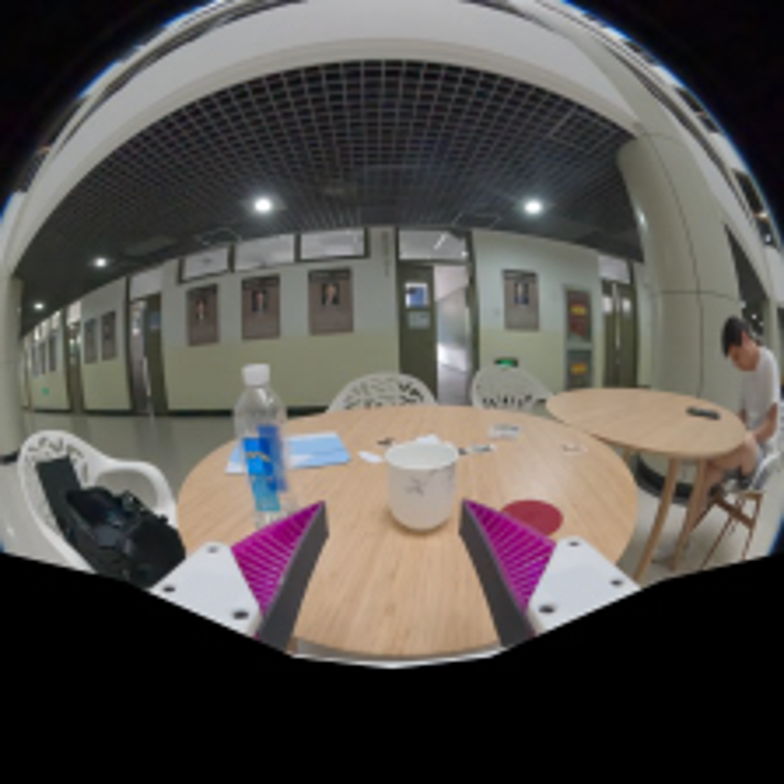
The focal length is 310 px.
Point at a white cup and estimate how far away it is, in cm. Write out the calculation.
Position in the image: (421, 484)
Edge pixels: (390, 484), (453, 484)
Size in the image = 453 - 390 = 63 px
True size ≈ 7.7 cm
Distance = focal length · true size / size in the image = 310 · 7.7 / 63 = 37.9 cm
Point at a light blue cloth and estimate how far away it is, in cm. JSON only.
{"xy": [320, 449], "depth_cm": 69.1}
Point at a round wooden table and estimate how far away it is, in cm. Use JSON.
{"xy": [369, 582], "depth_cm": 28.0}
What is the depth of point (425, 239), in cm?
444.1
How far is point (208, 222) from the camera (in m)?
2.807
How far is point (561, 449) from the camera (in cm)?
61.4
